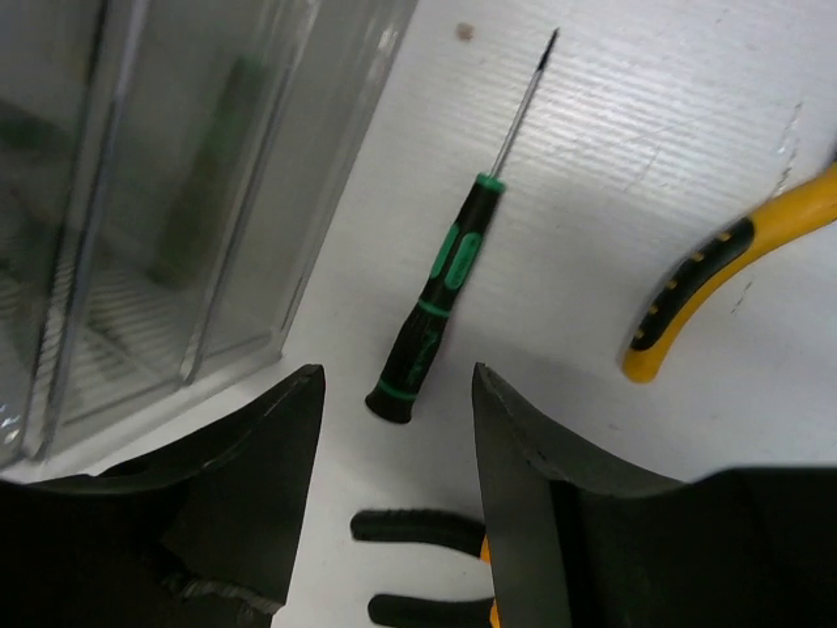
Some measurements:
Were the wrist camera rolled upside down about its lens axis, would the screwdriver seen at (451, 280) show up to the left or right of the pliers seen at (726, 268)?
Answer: Right.
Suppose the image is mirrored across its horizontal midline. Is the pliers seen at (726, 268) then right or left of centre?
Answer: Right.
